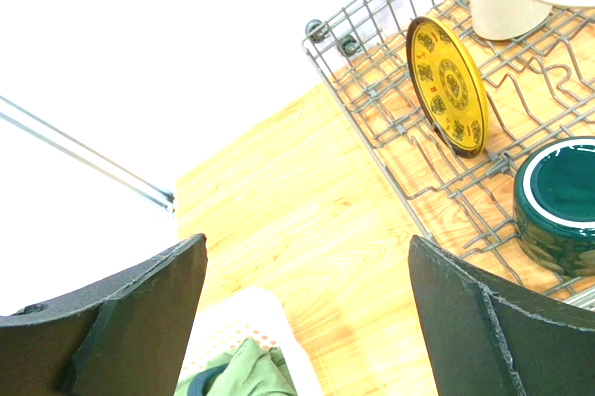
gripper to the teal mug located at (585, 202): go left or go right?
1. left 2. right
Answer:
2. right
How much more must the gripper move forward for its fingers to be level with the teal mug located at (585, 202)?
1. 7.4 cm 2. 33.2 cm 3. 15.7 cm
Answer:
1. 7.4 cm
